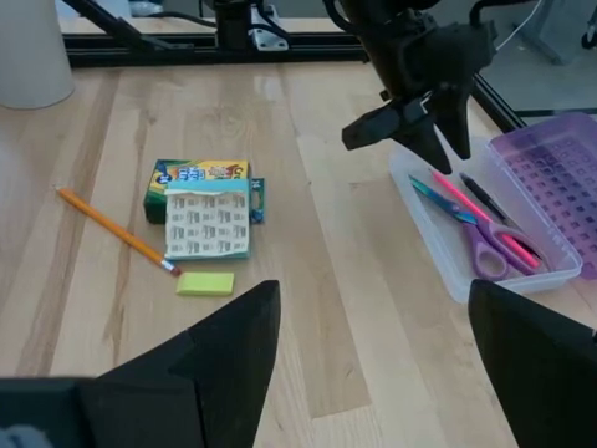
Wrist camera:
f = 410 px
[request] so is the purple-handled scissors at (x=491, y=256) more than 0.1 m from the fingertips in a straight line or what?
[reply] Yes.
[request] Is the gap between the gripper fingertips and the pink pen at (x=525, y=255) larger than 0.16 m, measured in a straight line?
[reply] Yes.
